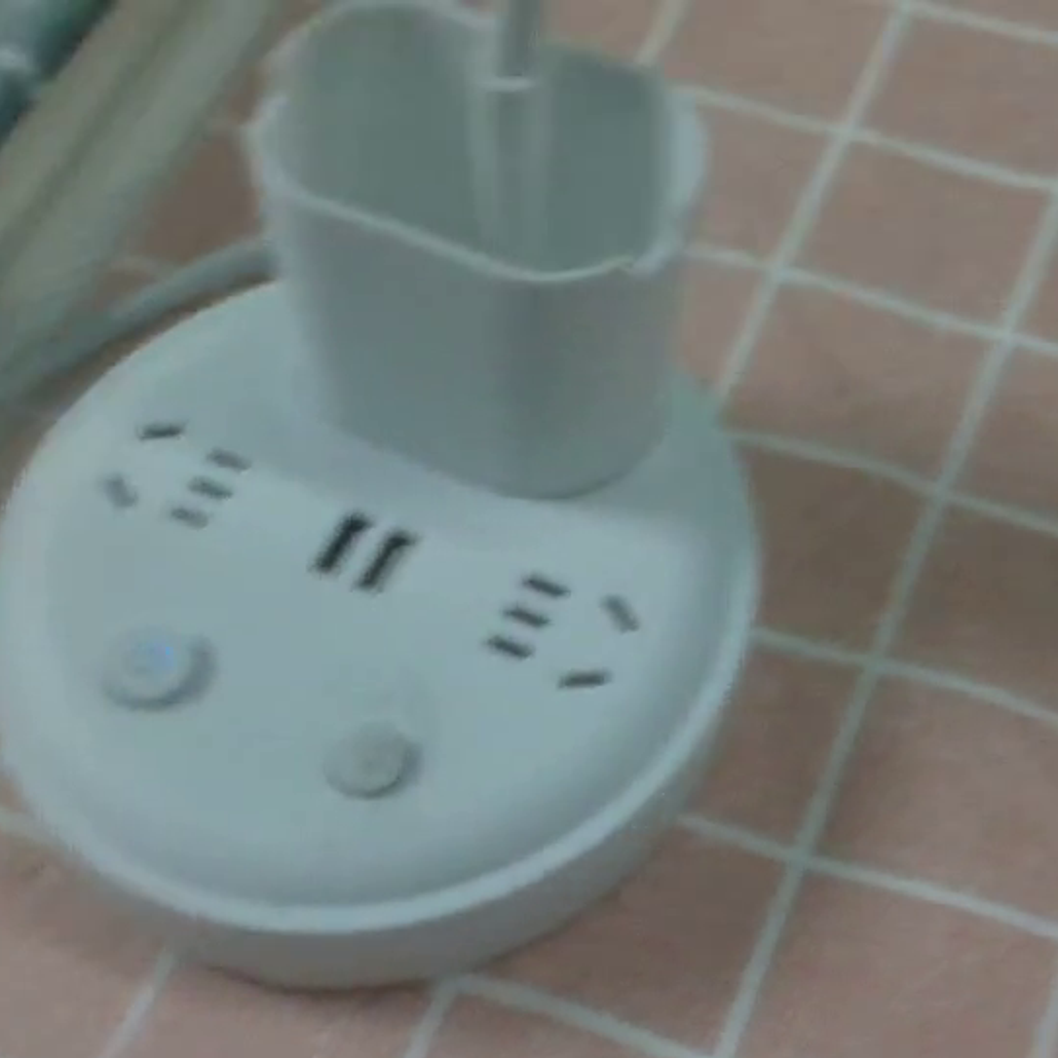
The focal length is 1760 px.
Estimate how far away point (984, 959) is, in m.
0.301
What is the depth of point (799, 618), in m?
0.333
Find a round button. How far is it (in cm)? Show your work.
Pixel: (158, 659)
Opposite edges: (102, 669), (207, 669)
Apparent size = 207 - 102 = 105 px
Actual size ≈ 1.7 cm
Distance = focal length × actual size / apparent size = 1760 × 1.7 / 105 = 28.5 cm
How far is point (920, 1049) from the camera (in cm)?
29.5
